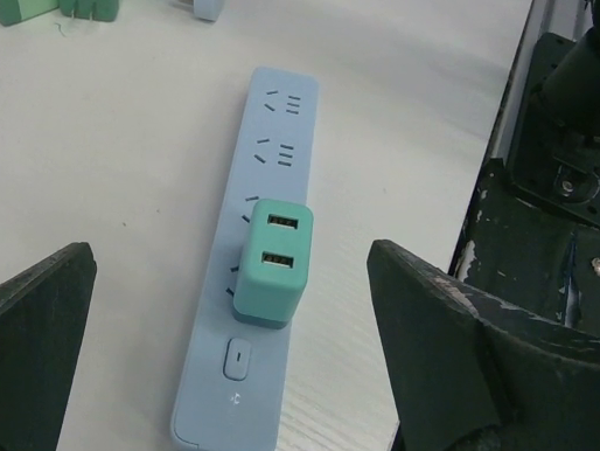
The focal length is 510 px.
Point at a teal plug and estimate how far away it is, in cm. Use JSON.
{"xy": [272, 275], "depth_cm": 19.3}
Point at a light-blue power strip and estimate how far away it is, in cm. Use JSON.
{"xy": [228, 409], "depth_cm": 20.6}
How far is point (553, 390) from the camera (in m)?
0.06
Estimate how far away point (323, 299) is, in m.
0.27
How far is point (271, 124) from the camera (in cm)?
30.2
